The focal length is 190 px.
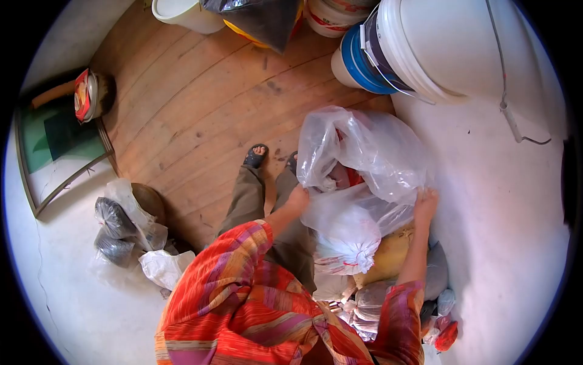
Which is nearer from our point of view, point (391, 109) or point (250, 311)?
point (250, 311)

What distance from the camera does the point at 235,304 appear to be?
0.18 meters

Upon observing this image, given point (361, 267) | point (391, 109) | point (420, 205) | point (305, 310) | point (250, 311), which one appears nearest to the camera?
point (250, 311)

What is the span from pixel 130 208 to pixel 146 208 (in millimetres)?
147

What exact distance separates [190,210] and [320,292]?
110.8cm

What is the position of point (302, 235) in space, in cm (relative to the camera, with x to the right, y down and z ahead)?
(3.9, 18.7, 64.6)

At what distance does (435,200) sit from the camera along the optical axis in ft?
1.38

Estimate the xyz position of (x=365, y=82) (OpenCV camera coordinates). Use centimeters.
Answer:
(26.7, -36.2, 56.6)

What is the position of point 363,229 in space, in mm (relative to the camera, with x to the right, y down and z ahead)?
(290, 186, 691)

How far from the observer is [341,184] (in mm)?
893

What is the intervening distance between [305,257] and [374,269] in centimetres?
62.9

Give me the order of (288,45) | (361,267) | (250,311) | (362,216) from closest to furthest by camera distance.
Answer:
(250,311) → (361,267) → (362,216) → (288,45)

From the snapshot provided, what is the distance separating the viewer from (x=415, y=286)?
0.31 meters

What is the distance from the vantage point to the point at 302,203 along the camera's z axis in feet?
1.76

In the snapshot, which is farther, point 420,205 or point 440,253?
point 440,253

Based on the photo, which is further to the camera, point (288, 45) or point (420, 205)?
point (288, 45)

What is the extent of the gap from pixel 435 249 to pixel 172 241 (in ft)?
6.45

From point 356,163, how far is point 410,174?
20.5 centimetres

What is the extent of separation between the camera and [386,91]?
532 mm

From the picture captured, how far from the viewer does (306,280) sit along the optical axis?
20.98 inches

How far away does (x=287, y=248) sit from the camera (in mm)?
578

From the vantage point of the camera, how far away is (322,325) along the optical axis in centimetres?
19.6

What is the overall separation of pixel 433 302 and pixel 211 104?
194.9 centimetres
